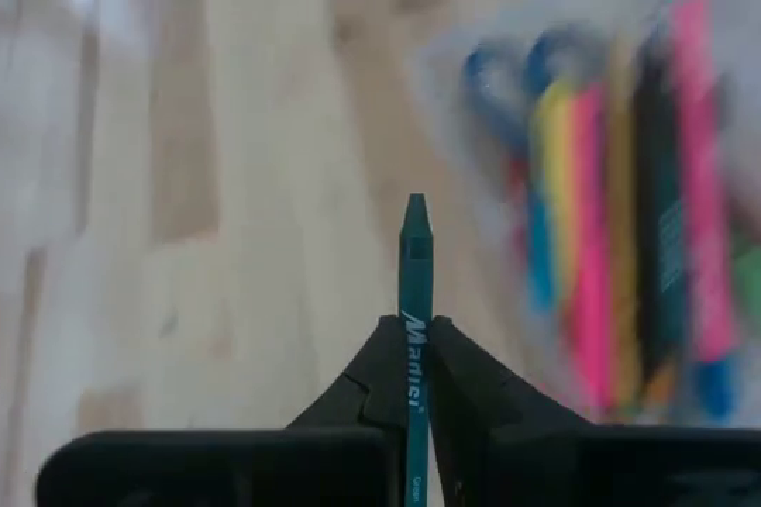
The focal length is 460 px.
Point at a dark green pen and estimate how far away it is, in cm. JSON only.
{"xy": [416, 238], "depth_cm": 10.4}
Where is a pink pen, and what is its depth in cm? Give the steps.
Position in the image: (695, 76)
Edge pixels: (686, 210), (721, 207)
Size in pixels = √((721 − 686)² + (210 − 207)²) = 35 px
Actual size ≈ 1.3 cm
Depth = focal length × actual size ÷ size in pixels = 460 × 1.3 ÷ 35 = 17.1 cm
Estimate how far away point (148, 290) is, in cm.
25.6
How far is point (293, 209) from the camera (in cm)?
25.4
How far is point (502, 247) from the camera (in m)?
0.22
